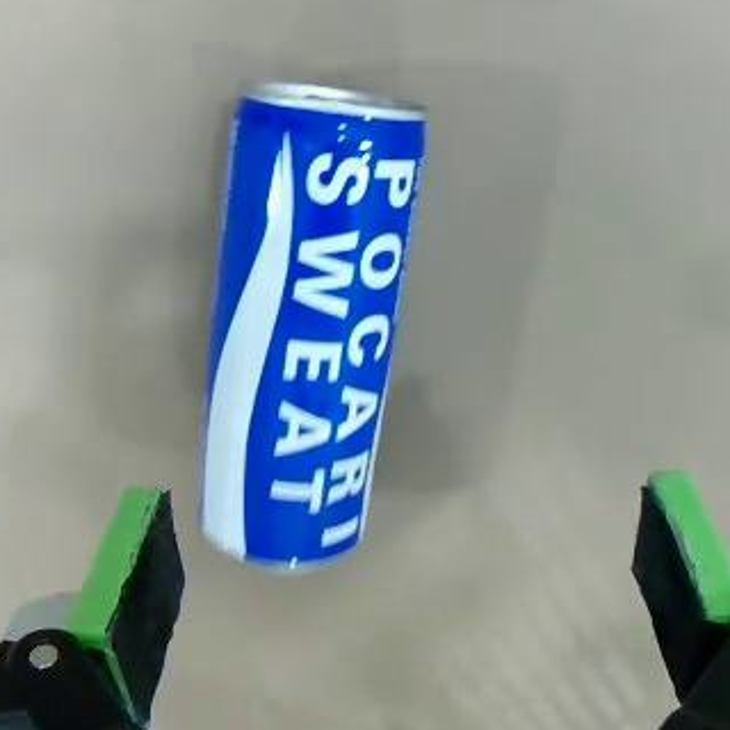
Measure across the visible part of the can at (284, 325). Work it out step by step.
Actual size ≈ 4.8 cm
Opposite edges: (212, 316), (393, 339)
Size in the image = sqrt((393 - 212)^2 + (339 - 316)^2) = 182 px
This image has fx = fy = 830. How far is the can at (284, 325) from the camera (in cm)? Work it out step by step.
Distance from the camera = focal length * actual size / size in the image = 830 * 4.8 / 182 = 21.9 cm
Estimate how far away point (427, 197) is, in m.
0.246
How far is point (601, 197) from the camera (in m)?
0.244
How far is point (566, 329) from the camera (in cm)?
25.6
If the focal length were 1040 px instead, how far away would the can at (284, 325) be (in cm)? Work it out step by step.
Distance from the camera = focal length * actual size / size in the image = 1040 * 4.8 / 182 = 27.4 cm
